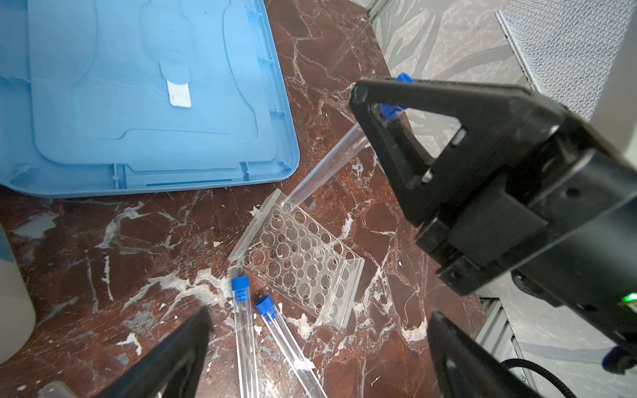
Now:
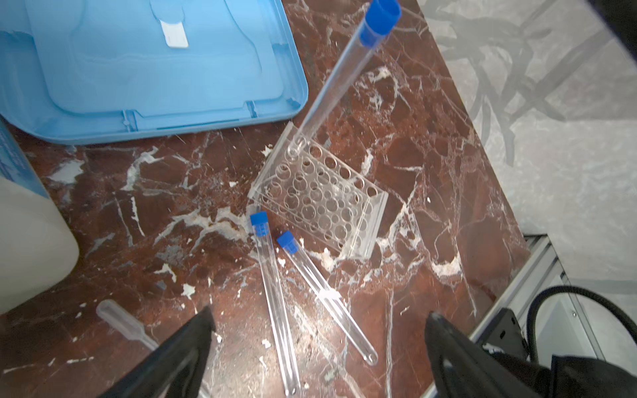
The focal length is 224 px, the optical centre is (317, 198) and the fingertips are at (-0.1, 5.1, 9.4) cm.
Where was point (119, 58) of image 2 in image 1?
[118, 113]
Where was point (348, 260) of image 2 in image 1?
[324, 327]
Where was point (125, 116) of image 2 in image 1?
[115, 170]
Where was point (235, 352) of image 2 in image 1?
out of view
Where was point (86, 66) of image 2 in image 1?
[81, 118]
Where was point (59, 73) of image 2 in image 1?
[50, 122]
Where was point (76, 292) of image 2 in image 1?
[16, 372]
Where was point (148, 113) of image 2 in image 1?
[140, 169]
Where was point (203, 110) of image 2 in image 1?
[197, 168]
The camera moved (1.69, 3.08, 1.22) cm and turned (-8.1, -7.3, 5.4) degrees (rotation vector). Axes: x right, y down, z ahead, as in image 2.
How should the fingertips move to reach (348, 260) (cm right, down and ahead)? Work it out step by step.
Same point in image 1: (324, 327)
Lens distortion: small, but non-square pixels can throw off triangulation
Depth by eye ~ 25.6 cm
Right of the camera ~ 3.6 cm
Down from the camera ~ 6.7 cm
Offset = (right, down, depth) - fingertips = (3.6, 6.7, 25.6) - (-0.1, 5.1, 9.4) = (3.7, 1.6, 16.2) cm
Between the fingers? no
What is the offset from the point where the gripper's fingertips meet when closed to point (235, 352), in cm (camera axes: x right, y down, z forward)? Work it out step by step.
Same point in image 1: out of view, so can't triangulate
Depth by eye ~ 19.2 cm
Right of the camera ~ -7.1 cm
Down from the camera ~ 12.4 cm
Offset = (right, down, depth) - fingertips = (-7.1, 12.4, 19.2) - (-0.1, 5.1, 9.4) = (-7.0, 7.3, 9.8) cm
Between the fingers? no
